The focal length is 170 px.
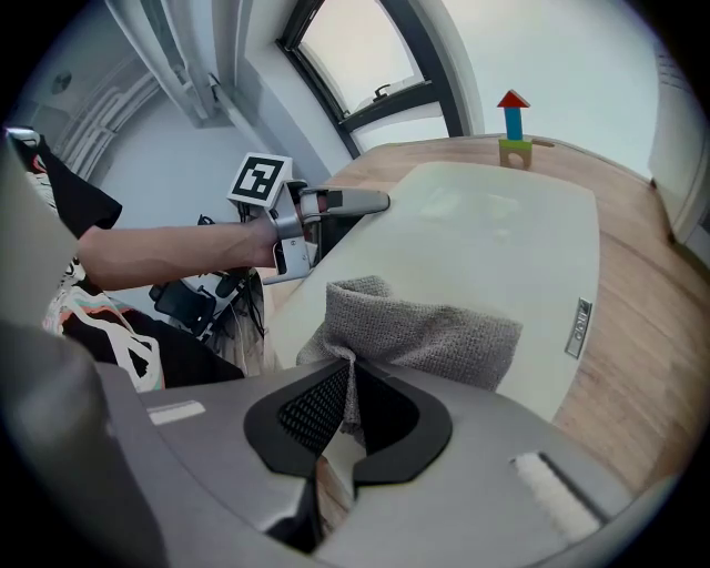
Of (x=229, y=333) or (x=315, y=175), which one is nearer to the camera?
(x=315, y=175)

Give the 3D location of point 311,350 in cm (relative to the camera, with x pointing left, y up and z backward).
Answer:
(3.3, -5.6, -11.8)

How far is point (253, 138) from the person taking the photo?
3.973ft

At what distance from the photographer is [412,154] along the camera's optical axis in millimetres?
425

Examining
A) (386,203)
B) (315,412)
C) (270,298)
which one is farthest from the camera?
(270,298)

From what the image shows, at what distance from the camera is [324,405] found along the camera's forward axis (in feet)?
0.250

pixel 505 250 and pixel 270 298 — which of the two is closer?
pixel 505 250

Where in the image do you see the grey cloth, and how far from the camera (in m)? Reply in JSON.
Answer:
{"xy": [427, 333], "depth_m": 0.100}

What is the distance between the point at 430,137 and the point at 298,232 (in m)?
0.993

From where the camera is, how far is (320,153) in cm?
109.3

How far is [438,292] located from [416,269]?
0.091 feet

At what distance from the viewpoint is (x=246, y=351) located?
151.9 cm

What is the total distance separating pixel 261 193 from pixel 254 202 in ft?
0.039

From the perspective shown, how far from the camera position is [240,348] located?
5.226 feet

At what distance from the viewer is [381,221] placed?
0.189m

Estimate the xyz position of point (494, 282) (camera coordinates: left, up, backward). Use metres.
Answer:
(-0.091, -0.004, -0.091)

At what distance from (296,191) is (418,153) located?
43.8 cm

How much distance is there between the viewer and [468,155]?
11.27 inches
